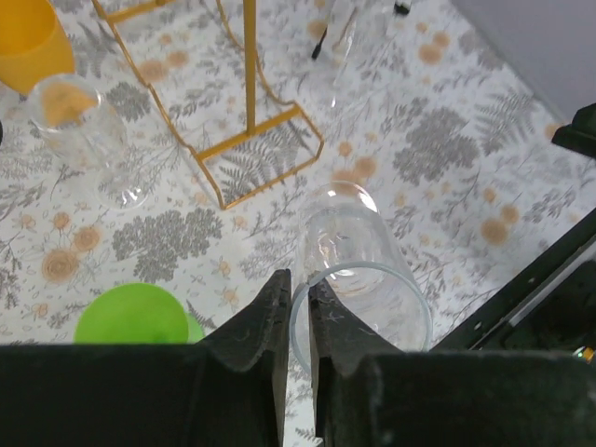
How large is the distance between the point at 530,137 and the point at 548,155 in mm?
38

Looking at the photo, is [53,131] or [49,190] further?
[49,190]

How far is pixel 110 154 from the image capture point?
1.250 feet

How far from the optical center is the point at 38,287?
1.494 feet

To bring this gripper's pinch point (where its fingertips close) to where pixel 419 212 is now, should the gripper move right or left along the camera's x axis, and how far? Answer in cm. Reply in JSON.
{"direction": "right", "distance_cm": 16.8}

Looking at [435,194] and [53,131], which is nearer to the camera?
[53,131]

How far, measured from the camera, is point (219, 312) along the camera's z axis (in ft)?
1.555

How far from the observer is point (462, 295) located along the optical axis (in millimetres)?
522

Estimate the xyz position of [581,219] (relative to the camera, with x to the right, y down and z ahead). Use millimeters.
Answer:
(424, -6, 586)

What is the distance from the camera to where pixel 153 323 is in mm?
312

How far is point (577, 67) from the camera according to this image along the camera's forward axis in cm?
64.2

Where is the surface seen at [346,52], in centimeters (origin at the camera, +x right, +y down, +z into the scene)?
(7.5, -26.3, 61.6)

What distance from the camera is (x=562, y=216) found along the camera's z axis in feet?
1.907

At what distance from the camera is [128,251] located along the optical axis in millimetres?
482

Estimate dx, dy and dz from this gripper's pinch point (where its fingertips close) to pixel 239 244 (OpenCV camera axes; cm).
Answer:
(-7.3, 0.6, 35.4)

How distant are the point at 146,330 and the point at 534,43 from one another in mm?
751

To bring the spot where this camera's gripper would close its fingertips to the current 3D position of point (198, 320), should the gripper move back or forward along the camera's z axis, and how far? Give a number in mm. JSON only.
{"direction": "forward", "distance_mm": 319}

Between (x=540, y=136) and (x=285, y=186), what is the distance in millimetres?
419

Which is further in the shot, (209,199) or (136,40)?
(136,40)

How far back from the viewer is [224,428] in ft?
0.132

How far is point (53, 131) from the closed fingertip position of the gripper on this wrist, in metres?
0.286

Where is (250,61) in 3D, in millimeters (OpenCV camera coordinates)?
(-45, -150, 374)

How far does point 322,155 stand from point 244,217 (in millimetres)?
141

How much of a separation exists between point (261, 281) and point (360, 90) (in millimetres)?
324

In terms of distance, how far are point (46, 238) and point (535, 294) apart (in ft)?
2.054

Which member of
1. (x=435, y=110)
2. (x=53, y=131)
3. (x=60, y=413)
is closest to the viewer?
(x=60, y=413)

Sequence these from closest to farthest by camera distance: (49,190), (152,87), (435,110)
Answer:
(49,190) → (152,87) → (435,110)
